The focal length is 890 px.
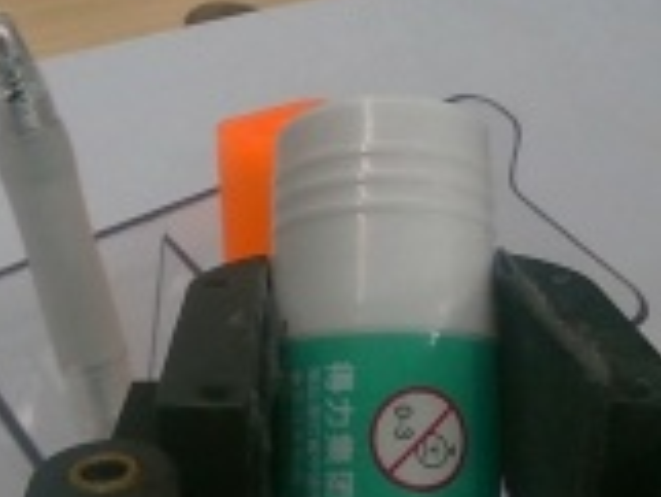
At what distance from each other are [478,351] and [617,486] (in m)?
0.024

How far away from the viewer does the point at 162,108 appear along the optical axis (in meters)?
0.347

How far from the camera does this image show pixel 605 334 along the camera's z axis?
0.280 feet

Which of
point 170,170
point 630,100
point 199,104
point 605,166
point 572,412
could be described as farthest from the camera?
point 630,100

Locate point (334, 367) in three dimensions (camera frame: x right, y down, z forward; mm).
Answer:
(0, 13, 93)

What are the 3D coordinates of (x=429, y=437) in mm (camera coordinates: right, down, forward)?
(10, 19, 91)

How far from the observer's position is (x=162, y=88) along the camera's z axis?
357mm

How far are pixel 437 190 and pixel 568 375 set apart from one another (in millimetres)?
28

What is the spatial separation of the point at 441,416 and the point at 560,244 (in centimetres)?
25.7

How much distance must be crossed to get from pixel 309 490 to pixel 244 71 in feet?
0.999

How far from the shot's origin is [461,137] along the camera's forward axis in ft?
0.343

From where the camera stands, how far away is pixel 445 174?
0.102 meters

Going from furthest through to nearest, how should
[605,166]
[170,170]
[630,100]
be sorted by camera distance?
[630,100]
[605,166]
[170,170]

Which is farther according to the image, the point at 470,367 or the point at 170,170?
the point at 170,170

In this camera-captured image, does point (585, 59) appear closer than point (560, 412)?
No

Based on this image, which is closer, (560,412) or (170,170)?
(560,412)

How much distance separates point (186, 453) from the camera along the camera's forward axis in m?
0.075

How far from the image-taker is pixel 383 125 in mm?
103

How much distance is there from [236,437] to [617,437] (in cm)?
3.2

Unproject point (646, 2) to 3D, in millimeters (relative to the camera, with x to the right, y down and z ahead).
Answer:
(170, -132, 501)

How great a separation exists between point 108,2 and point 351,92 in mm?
135

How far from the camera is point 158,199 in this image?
1.016 ft

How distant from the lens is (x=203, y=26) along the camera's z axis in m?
0.395
